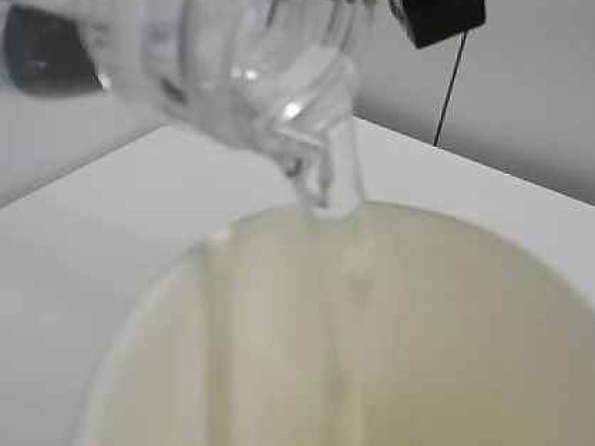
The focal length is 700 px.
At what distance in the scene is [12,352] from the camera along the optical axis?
1.415 feet

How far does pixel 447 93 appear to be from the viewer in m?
0.73

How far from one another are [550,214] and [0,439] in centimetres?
49.1

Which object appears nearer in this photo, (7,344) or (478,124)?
(7,344)

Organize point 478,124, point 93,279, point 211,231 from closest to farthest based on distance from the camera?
point 93,279
point 211,231
point 478,124

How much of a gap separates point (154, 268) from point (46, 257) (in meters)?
0.07

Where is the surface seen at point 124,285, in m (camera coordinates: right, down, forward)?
(-0.119, 0.043, 0.492)

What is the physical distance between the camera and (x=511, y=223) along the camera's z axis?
2.060ft

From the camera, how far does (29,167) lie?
56.6 centimetres

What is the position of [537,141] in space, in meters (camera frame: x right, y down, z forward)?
(0.244, -0.083, 0.703)

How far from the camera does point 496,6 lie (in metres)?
0.66

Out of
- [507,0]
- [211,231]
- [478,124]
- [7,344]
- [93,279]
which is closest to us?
[7,344]

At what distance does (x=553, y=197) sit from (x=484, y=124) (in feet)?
0.34

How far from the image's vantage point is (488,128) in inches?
28.49

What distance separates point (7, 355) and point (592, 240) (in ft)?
1.58

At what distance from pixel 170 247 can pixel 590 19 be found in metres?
0.43

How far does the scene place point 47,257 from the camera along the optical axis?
1.662 ft

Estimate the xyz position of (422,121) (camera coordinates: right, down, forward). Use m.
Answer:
(0.137, -0.111, 0.758)

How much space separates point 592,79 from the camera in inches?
25.56

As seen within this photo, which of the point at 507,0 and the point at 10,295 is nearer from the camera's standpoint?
the point at 10,295

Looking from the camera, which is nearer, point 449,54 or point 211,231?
point 211,231

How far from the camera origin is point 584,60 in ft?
2.12
